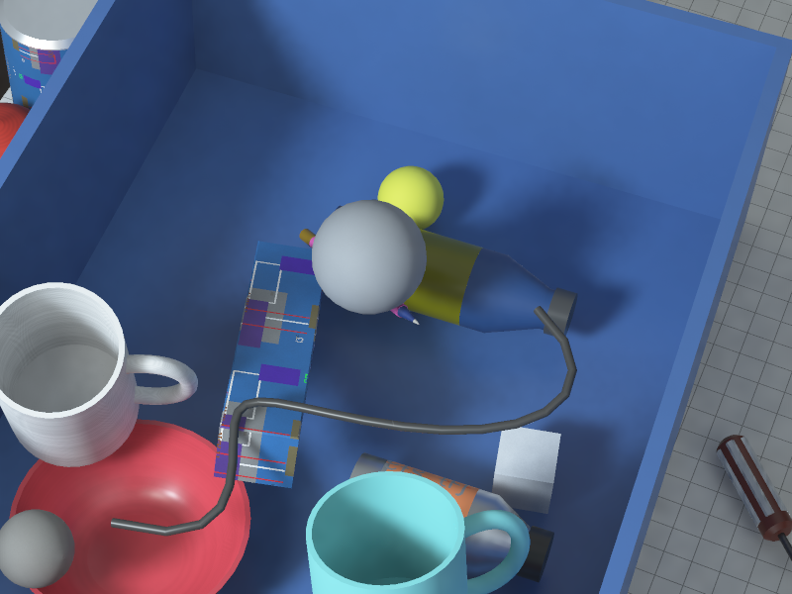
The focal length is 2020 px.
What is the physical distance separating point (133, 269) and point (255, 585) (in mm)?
243

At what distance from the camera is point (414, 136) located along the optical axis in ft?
4.506

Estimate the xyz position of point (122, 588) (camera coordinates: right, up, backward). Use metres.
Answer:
(-0.157, -0.167, -1.157)

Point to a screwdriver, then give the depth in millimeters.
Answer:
[755,489], 1196 millimeters

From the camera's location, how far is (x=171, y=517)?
3.890 ft

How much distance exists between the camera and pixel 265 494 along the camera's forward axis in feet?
3.945

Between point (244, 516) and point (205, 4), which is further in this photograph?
point (205, 4)

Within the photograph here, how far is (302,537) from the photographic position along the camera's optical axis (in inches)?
46.70

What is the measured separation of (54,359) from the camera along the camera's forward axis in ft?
3.855

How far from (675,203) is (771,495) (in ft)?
0.773

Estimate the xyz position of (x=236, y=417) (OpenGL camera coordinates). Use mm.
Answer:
(-87, -65, -1099)

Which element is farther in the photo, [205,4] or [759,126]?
[205,4]

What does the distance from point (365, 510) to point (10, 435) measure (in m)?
0.275

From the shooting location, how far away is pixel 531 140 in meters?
1.343

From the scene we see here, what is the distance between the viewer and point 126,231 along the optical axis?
1.316 meters

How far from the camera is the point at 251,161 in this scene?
135.5cm

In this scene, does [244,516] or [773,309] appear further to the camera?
[773,309]

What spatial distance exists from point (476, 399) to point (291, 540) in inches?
5.92
